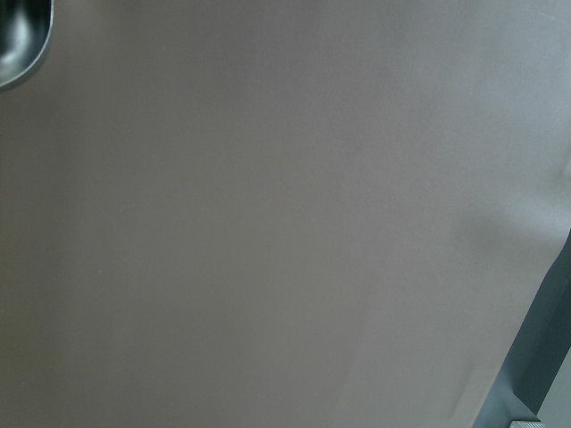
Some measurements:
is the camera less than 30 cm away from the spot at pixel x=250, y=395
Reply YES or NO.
NO
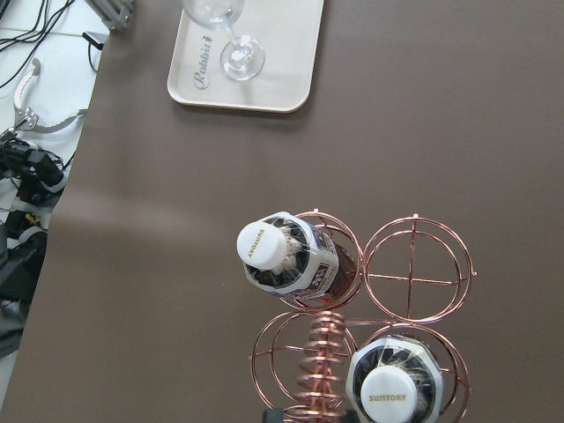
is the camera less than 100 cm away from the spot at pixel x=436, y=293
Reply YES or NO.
YES
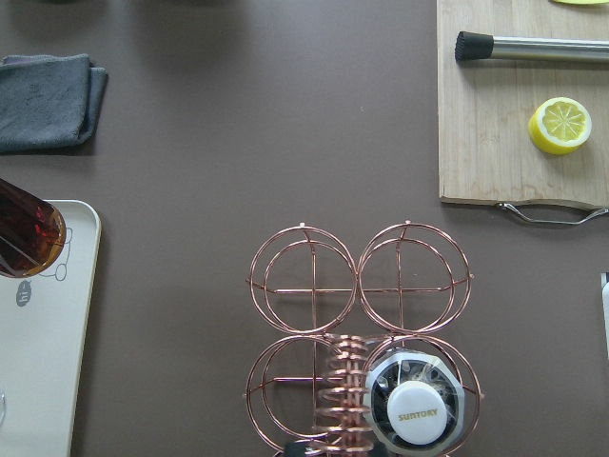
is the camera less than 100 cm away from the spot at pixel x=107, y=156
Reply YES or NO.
YES
